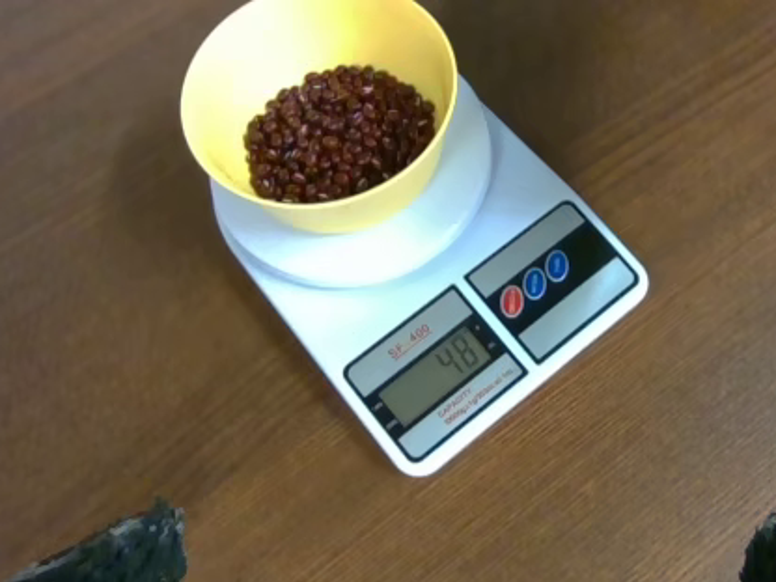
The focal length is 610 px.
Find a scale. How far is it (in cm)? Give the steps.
Pixel: (441, 306)
Edge pixels: (303, 344), (540, 159)
Apparent size = √((540 - 303)² + (344 - 159)²) = 301 px
Real size ≈ 15.1 cm
Distance = focal length · real size / apparent size = 610 · 15.1 / 301 = 30.6 cm
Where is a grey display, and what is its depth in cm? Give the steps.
Pixel: (454, 362)
Edge pixels: (390, 411), (478, 341)
Apparent size = √((478 - 390)² + (411 - 341)²) = 112 px
Real size ≈ 5.2 cm
Distance = focal length · real size / apparent size = 610 · 5.2 / 112 = 28.3 cm
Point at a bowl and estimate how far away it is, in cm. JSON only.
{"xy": [282, 38], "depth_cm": 28.9}
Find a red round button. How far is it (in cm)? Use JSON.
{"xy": [512, 297], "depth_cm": 29.3}
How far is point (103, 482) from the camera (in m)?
0.292
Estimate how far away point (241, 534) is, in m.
0.282
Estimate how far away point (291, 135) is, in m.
0.294
